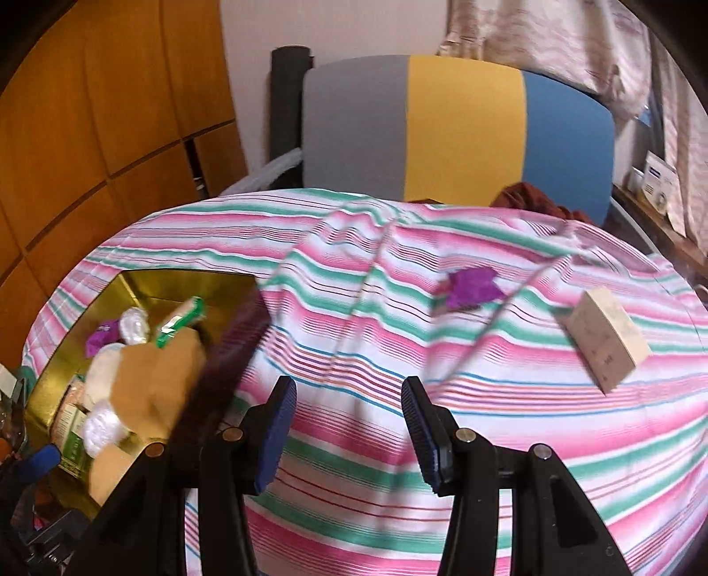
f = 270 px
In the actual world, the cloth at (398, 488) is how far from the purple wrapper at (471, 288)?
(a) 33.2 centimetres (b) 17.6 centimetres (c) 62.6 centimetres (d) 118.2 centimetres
b
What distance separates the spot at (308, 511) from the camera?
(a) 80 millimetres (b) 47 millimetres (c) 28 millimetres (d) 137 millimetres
d
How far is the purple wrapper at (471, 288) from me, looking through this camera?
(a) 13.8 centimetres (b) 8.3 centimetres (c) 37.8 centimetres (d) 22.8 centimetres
d
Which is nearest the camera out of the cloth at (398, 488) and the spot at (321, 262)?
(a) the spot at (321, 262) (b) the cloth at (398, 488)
b
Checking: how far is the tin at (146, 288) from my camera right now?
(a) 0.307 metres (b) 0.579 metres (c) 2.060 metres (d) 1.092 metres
a
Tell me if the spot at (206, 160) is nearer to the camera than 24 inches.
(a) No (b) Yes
a
